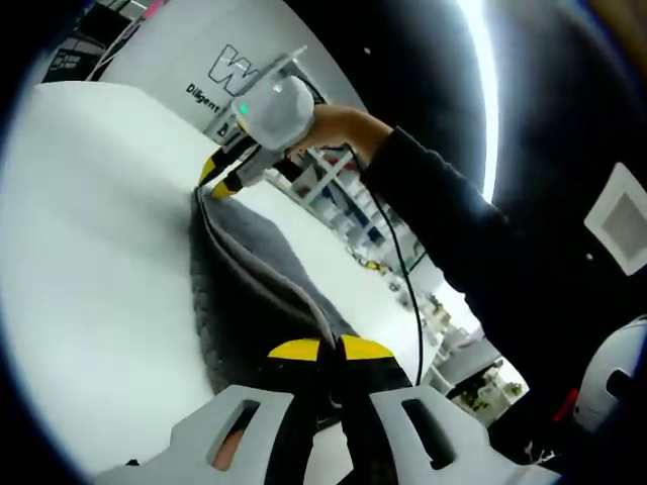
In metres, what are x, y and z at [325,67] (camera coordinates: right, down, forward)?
(-0.028, -2.490, 2.301)

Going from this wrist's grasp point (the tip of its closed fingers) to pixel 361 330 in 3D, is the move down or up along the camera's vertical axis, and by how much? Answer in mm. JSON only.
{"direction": "down", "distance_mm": 103}

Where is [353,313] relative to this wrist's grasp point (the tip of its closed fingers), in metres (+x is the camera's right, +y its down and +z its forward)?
(0.053, 0.087, 0.273)

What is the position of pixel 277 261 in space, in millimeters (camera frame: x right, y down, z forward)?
(-72, 27, 306)

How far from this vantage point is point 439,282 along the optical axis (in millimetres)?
5071

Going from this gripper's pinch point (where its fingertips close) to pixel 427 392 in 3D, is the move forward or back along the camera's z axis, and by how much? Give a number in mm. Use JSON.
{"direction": "back", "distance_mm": 69}

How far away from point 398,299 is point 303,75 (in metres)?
2.29

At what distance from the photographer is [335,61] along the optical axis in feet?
7.56

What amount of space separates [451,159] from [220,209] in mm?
3619

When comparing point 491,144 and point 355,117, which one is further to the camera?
point 491,144

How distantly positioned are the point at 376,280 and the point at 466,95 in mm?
2310

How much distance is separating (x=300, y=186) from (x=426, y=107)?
2.24m

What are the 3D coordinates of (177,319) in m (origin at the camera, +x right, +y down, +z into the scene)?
(-0.098, 0.051, 0.109)

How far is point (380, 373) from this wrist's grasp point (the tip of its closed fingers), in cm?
5.7

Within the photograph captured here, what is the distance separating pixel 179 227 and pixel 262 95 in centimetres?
15.9

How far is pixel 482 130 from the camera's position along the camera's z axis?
6.134ft

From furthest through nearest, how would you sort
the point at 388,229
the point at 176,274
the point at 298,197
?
the point at 388,229
the point at 298,197
the point at 176,274

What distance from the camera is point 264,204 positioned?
0.60 metres

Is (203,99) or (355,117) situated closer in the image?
(355,117)

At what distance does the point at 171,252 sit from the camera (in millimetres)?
152

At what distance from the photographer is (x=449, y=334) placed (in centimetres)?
293.5

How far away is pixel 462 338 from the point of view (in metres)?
2.82

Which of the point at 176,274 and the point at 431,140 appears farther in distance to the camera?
the point at 431,140

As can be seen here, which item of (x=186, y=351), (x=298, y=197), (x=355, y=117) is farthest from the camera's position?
(x=298, y=197)

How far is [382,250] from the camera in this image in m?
5.09

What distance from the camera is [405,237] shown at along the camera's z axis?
5.52 metres

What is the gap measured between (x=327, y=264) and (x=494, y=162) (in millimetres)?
2443
